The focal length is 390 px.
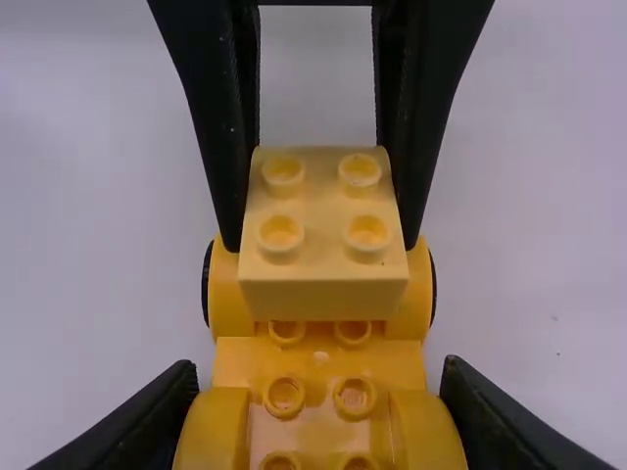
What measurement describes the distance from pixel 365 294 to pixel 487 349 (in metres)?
0.064

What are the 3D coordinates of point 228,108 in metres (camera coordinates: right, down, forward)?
(-0.016, -0.024, 0.070)

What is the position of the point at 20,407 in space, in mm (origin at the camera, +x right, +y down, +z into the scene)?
(-80, 46, 103)

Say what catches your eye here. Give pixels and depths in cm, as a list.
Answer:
- pale block [323,220]: 7.7 cm

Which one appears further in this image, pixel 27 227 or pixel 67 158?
pixel 67 158

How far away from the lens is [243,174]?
0.252 ft

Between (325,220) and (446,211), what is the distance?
0.084 metres

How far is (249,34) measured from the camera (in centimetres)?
10.1

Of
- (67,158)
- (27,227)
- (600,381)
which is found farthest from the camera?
(67,158)

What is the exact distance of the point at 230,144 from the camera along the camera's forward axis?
0.073 metres

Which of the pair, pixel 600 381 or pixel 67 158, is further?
pixel 67 158

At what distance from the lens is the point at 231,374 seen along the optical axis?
89mm

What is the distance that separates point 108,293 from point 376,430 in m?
0.093

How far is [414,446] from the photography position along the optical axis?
0.073 m

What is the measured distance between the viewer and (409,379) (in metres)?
0.089

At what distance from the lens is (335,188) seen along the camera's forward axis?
8.2 centimetres

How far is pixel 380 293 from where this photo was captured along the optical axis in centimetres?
7.4

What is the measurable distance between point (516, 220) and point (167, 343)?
130 millimetres
